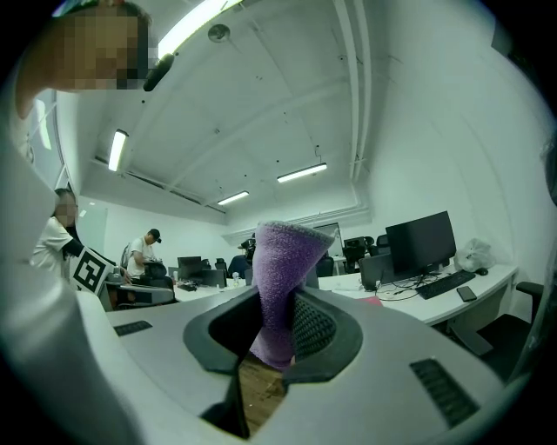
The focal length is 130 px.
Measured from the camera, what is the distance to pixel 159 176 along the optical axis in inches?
118.67

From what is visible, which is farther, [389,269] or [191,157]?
[191,157]

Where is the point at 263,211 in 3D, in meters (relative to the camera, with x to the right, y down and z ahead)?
(-0.500, -0.332, 4.720)

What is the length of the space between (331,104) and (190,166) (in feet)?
10.983

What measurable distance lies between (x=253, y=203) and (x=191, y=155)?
9.078ft

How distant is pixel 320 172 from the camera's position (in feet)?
12.608

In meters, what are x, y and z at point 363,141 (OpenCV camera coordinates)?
(1.590, -1.471, 1.956)

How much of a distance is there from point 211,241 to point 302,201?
11.665 feet

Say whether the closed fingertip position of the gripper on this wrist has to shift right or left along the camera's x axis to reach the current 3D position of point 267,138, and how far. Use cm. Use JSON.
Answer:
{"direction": "left", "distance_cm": 19.5}

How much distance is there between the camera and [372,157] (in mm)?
2360

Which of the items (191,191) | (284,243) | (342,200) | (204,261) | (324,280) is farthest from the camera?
(191,191)

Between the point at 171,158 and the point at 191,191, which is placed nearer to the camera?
the point at 171,158

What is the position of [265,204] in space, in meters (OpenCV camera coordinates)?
(-0.439, -0.586, 4.729)

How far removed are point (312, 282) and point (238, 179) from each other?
3.575 m

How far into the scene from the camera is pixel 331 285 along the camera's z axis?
121.3cm

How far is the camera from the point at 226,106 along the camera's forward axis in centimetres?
176.1

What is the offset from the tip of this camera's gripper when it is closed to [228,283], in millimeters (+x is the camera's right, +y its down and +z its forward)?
(-673, 831, 1574)

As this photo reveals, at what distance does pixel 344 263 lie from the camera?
3.163 m

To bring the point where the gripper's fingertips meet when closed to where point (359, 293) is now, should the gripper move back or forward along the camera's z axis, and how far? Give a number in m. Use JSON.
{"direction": "forward", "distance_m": 0.747}

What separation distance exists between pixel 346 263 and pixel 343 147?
284.2 cm

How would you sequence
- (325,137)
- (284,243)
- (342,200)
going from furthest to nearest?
1. (342,200)
2. (325,137)
3. (284,243)

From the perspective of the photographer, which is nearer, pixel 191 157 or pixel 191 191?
pixel 191 157

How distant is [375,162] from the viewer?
2.263 meters

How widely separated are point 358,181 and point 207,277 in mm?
4365

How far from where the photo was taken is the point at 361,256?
2.725 m

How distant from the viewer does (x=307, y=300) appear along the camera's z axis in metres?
0.077

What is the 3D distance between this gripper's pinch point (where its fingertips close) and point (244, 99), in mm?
2677
